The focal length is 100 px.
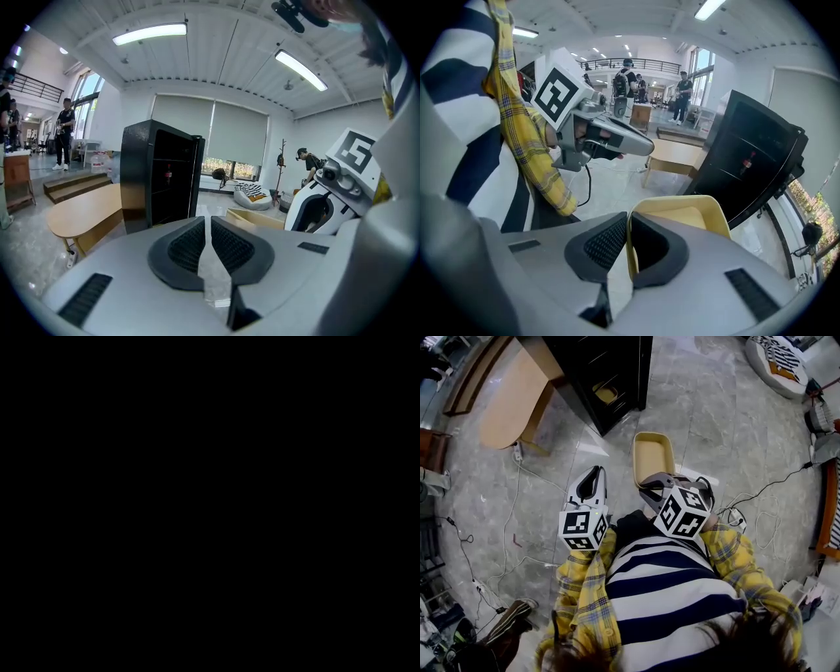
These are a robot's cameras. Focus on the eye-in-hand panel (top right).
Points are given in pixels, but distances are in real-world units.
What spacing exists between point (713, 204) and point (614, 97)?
1.731 metres

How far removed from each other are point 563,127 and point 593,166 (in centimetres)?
113.8

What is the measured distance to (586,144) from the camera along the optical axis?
0.497 ft

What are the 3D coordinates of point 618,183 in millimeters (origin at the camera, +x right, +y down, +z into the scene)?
(-125, 176, 1027)

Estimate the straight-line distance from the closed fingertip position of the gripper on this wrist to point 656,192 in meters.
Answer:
0.938

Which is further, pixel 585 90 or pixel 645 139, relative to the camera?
pixel 645 139

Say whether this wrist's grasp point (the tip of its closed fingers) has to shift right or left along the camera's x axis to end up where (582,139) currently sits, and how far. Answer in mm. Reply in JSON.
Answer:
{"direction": "left", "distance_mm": 66}

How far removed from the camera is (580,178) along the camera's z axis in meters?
1.007

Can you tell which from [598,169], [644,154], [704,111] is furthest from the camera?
[704,111]

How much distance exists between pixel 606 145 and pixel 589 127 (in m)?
0.035

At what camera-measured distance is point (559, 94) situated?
3.72 inches

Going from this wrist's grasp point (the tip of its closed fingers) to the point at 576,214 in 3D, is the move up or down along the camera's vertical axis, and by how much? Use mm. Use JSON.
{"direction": "down", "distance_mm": 349}

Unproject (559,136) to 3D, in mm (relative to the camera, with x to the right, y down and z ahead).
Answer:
(-103, -45, 124)

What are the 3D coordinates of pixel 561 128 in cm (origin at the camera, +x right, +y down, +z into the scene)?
(-9.5, -5.4, 11.6)

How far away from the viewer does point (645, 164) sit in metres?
1.304

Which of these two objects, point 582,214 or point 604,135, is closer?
point 604,135

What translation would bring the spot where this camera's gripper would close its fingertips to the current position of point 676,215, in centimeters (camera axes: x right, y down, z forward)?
(7.5, 1.9, 2.5)

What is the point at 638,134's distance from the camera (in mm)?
156

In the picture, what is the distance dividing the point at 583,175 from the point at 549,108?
104.5cm

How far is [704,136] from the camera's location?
76.36 inches

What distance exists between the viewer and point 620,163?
4.193 feet

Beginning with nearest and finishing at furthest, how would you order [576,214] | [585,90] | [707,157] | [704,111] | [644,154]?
[585,90], [644,154], [707,157], [576,214], [704,111]

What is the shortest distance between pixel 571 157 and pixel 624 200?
0.803m

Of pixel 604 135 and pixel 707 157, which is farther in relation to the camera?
pixel 707 157

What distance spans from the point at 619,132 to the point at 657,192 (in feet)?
3.121

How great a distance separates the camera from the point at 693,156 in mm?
914

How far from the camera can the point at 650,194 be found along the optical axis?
960 millimetres
